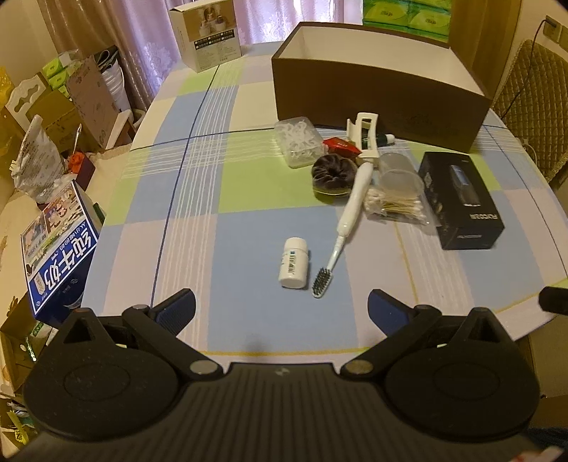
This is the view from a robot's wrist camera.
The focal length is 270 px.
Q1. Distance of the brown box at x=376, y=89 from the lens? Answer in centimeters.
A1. The distance between the lens and the brown box at x=376, y=89 is 32.4 centimeters.

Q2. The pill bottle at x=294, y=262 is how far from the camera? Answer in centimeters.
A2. Looking through the camera, the pill bottle at x=294, y=262 is about 26.3 centimeters away.

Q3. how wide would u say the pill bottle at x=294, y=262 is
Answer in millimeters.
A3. The breadth of the pill bottle at x=294, y=262 is about 27 millimeters.

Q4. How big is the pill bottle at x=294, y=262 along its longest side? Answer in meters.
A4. End to end, the pill bottle at x=294, y=262 spans about 0.053 meters.

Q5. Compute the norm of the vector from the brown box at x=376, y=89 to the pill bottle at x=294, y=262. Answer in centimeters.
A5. The Euclidean distance from the brown box at x=376, y=89 to the pill bottle at x=294, y=262 measures 27.4 centimeters.

